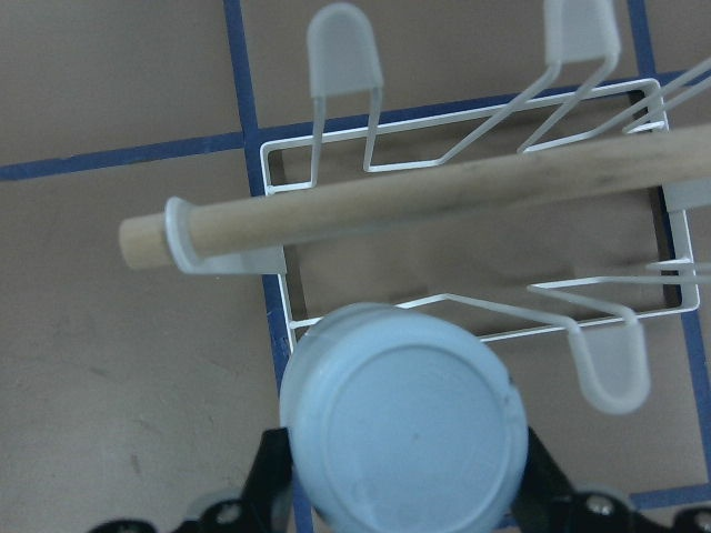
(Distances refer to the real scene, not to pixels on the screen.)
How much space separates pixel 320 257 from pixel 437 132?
100mm

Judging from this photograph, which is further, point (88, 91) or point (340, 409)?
point (88, 91)

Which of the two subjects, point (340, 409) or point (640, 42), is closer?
point (340, 409)

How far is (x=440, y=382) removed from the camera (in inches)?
5.26

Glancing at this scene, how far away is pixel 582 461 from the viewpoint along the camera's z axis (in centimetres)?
29.7

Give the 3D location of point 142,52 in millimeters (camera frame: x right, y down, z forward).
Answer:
(-129, -128, 309)

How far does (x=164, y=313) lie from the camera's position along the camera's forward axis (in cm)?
30.5

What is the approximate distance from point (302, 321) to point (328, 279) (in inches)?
1.13

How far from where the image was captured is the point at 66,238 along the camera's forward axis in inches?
12.09

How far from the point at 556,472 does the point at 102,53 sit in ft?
1.068

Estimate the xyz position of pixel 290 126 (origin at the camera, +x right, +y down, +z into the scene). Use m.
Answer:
(-0.040, -0.083, 0.305)

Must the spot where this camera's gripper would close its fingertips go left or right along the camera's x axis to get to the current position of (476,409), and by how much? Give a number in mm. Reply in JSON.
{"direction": "right", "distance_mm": 19}

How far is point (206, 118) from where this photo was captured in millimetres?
307

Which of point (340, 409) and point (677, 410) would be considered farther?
point (677, 410)

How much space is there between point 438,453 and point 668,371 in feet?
0.754

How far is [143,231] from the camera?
12.9cm

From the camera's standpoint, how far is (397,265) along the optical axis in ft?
0.991

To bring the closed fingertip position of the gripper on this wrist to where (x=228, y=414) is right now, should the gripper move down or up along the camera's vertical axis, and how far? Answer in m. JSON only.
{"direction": "down", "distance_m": 0.029}

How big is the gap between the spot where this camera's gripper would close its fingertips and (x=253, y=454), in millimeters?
167

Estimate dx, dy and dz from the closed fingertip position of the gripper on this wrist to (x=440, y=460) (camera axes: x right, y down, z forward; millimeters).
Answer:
(9, -8, -29)

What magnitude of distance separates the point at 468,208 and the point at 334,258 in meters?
0.180

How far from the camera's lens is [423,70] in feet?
0.998

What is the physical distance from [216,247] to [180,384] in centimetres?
20.1

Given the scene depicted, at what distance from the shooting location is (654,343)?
29.8cm

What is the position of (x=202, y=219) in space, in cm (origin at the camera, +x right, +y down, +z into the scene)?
(-3.8, -1.2, 12.8)
